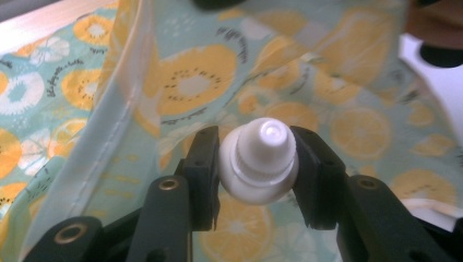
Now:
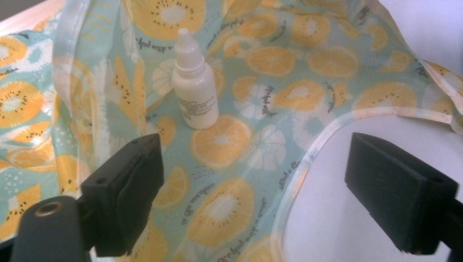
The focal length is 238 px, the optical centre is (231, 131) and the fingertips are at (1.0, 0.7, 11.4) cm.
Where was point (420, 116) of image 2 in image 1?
[457, 216]
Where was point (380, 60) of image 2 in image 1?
[415, 135]
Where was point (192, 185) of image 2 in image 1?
out of view
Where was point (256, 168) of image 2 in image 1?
out of view
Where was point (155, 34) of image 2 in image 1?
[169, 110]
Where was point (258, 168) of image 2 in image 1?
out of view
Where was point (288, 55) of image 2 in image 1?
[311, 116]
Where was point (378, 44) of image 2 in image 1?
[417, 120]
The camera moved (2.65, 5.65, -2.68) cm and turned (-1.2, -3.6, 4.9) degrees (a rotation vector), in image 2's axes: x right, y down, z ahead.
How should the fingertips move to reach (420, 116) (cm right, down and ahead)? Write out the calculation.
In image 1: (457, 216)
Lens distortion: small
Without the rotation = (457, 216) rotated by (1.2, 3.6, -4.9) degrees = (492, 194)
Disparity in y = 194 - 116 = 78 px
Pixels from centre = 194 - 131 = 63 px
Depth = (focal length · move down - pixels from centre · move ahead) / disparity = (238 · 5.65 - 63 · (-2.68)) / 78 = (1344.7 - (-168.84)) / 78 = 1513.54 / 78 = 19.4 cm
Right of the camera ≈ 15.6 cm
Down from the camera ≈ -1.2 cm
Offset = (right, down, depth) - fingertips = (15.6, -1.2, 19.4) - (1.0, 0.7, 11.4) = (14.6, -1.9, 8.0) cm
Is that point where the fingertips would close? no
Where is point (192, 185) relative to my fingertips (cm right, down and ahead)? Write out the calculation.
In image 1: out of view, so can't triangulate
Depth ≈ 16.1 cm
Right of the camera = (x - centre x) · depth / focal length = (192 - 231) · 16.1 / 238 = -2.6 cm
Down from the camera = (y - centre y) · depth / focal length = (185 - 131) · 16.1 / 238 = 3.7 cm
Offset = (right, down, depth) - fingertips = (-2.6, 3.7, 16.1) - (1.0, 0.7, 11.4) = (-3.6, 3.0, 4.7) cm
Is that point where the fingertips would close? no
